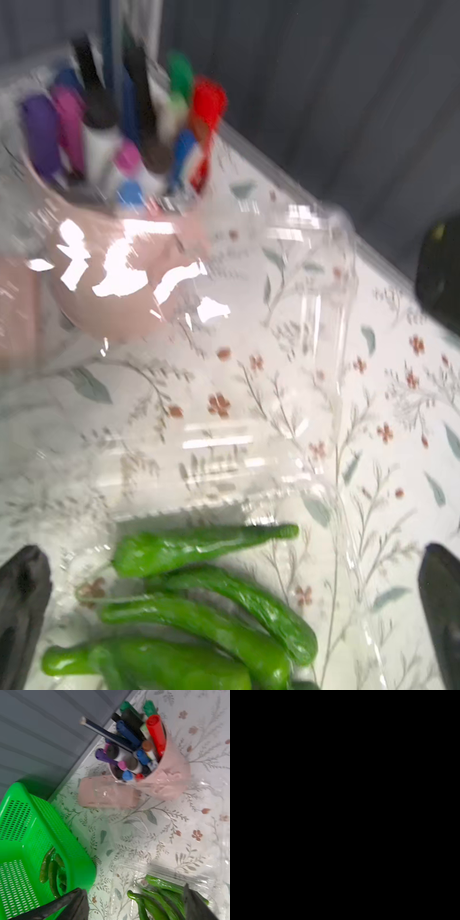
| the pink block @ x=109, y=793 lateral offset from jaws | Left 6.3 cm. |
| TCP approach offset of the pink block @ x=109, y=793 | 25.6 cm. |
